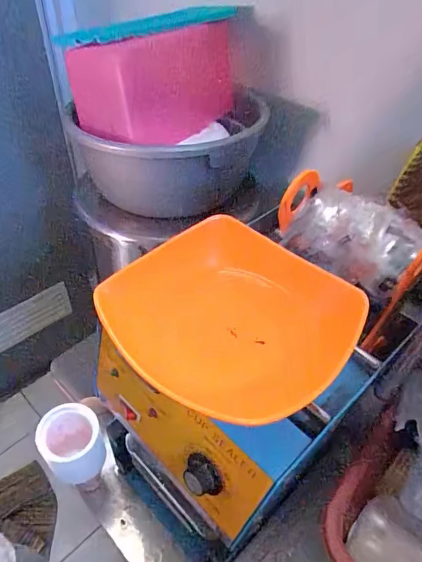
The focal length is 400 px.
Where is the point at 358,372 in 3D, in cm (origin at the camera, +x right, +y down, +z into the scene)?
(12.8, 8.1, 35.1)

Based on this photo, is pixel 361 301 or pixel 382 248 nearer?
pixel 361 301

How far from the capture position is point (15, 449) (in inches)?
48.15

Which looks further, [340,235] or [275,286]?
[340,235]

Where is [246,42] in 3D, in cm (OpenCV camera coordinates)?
(4.0, -27.9, 50.4)

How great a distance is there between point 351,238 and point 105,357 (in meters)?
0.262

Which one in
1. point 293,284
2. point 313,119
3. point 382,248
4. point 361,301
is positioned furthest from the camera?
point 313,119

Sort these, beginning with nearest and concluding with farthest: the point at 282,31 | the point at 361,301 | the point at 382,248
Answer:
the point at 361,301, the point at 382,248, the point at 282,31

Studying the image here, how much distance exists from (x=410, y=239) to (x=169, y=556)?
0.478 m

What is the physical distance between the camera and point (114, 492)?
545mm

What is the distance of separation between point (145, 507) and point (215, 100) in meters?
0.612

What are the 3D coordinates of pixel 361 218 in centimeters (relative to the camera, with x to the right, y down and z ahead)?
(14.7, -5.9, 40.9)

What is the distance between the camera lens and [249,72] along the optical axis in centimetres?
56.5

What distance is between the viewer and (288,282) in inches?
13.54

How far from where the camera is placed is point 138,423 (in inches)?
14.77

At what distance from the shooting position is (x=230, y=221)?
1.156ft

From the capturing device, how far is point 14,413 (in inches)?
50.09

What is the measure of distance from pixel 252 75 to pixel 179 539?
63.0cm

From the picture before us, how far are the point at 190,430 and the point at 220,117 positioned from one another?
51.9 centimetres

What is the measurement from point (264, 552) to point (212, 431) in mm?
160

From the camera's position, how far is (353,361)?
351 mm

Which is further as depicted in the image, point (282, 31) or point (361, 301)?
point (282, 31)

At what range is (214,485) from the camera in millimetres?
304
